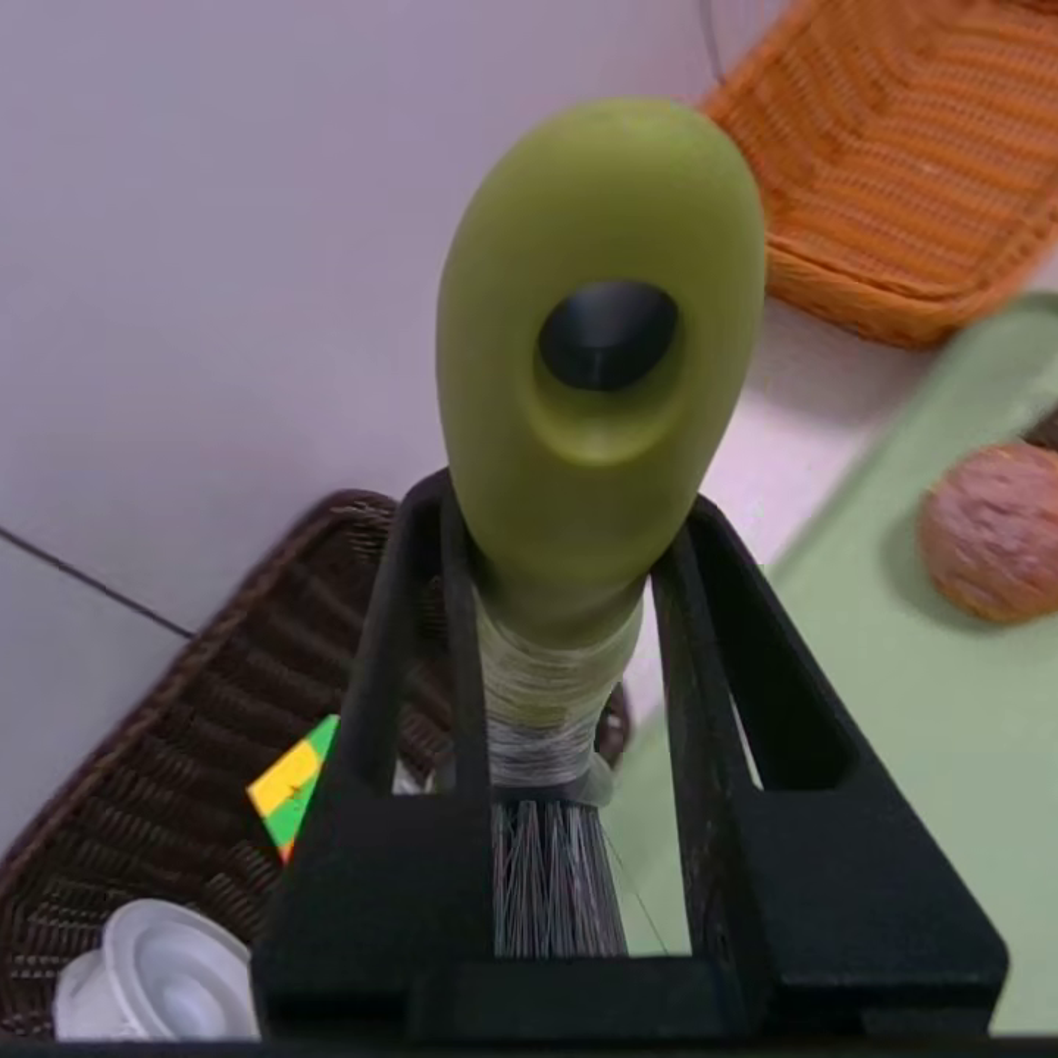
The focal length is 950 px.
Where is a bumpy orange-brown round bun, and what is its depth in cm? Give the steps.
Pixel: (1014, 512)
Edge pixels: (988, 448), (1043, 614)
Size in pixels = sqrt((1043 - 988)^2 + (614 - 448)^2) = 175 px
Actual size: about 7.2 cm
Depth = focal length * actual size / size in pixels = 950 * 7.2 / 175 = 39.1 cm
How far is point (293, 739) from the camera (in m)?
0.500
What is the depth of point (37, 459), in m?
0.349
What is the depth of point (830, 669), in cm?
43.6
